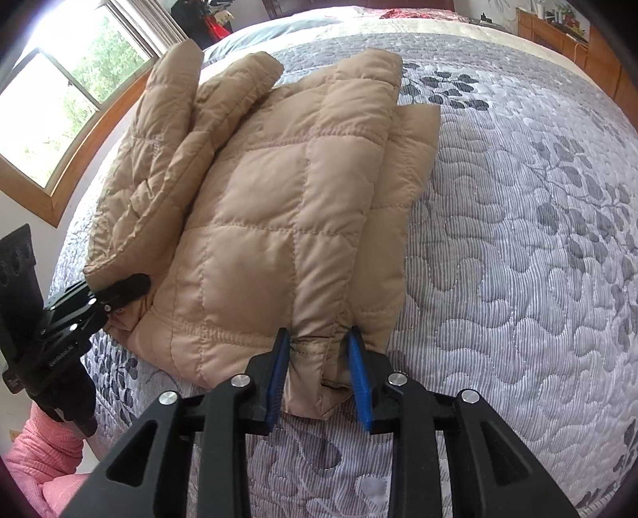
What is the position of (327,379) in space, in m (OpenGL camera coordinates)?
(0.004, -0.054, -0.115)

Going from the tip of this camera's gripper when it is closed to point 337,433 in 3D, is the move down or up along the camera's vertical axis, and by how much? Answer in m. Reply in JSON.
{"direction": "down", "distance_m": 0.060}

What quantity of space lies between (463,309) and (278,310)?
10.4 centimetres

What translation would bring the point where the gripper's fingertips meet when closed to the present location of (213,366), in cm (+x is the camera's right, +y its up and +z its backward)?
(-6.8, -2.3, -0.5)

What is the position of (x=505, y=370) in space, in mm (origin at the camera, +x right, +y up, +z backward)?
(107, -57, -101)

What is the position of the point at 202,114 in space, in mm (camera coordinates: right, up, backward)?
(-91, 123, -145)

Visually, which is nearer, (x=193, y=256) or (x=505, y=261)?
(x=505, y=261)

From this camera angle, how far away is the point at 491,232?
127 millimetres

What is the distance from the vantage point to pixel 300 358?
0.378 ft

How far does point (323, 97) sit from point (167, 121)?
124mm

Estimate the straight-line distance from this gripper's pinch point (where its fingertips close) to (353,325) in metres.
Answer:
0.02

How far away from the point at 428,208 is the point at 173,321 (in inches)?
7.67

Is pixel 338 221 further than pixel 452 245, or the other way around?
pixel 452 245

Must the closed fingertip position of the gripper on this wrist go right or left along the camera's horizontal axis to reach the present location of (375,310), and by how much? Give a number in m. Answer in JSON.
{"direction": "right", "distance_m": 0.027}

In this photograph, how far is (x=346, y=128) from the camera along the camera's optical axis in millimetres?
121

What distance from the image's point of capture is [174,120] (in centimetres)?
14.0

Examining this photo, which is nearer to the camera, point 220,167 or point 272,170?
point 272,170

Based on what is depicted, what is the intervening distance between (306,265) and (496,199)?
14.0 cm

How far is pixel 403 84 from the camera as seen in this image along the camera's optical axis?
19.7cm

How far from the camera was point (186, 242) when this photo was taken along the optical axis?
154 mm

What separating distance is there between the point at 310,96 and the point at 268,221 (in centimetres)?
10.5

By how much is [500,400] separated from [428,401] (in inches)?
3.29

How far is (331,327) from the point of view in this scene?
0.12 m

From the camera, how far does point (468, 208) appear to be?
137mm

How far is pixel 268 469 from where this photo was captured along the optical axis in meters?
0.12
